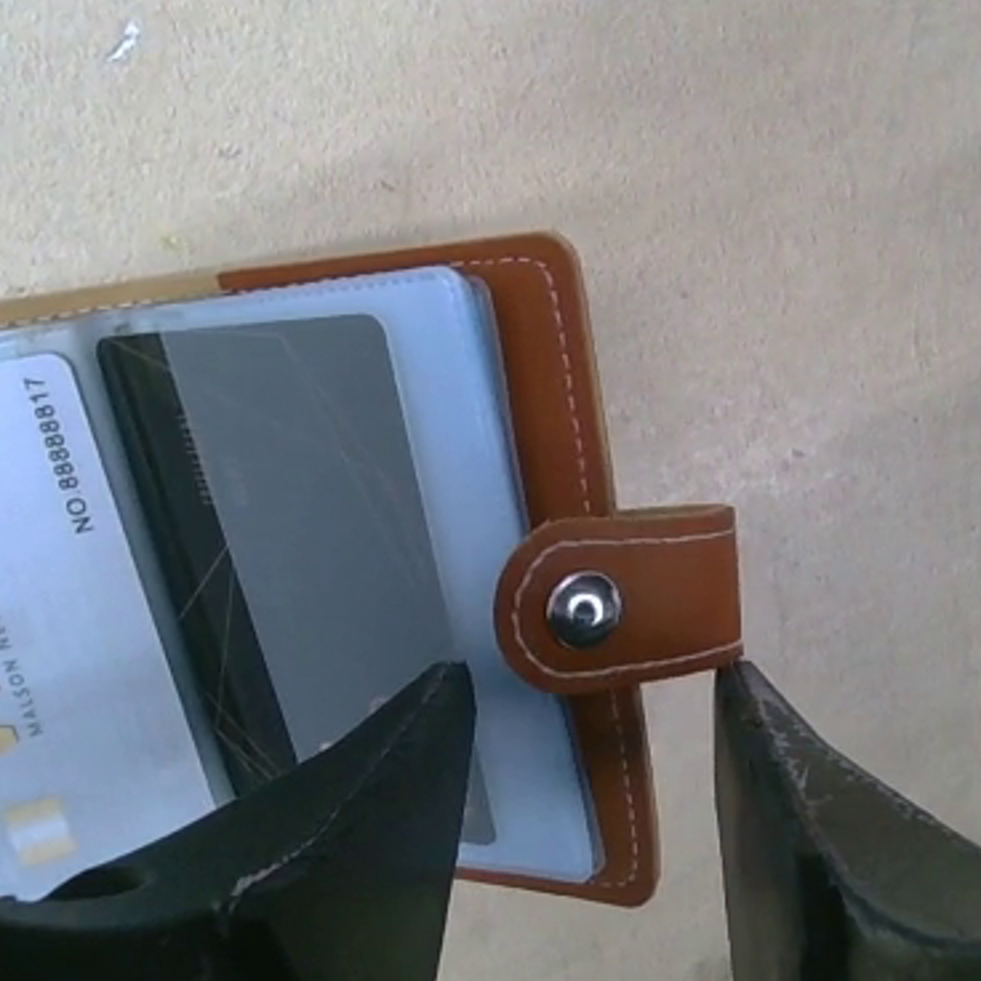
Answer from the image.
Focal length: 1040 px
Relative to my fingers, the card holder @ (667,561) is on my right.
